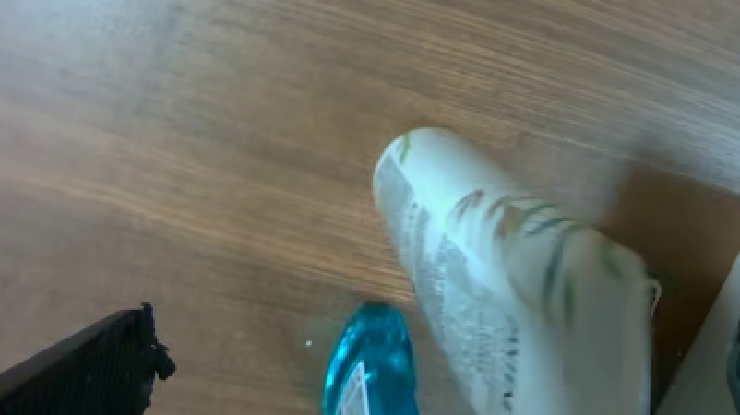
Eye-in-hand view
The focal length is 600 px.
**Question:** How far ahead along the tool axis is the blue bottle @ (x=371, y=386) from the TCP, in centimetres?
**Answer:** 10.0

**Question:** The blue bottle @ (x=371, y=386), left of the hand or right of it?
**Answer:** left

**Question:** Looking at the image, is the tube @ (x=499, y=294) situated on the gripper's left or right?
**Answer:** right

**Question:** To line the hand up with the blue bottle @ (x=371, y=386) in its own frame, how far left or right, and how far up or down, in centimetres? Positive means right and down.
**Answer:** -2.9, 12.8

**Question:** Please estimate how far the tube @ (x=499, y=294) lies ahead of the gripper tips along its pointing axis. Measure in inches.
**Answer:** 0.9

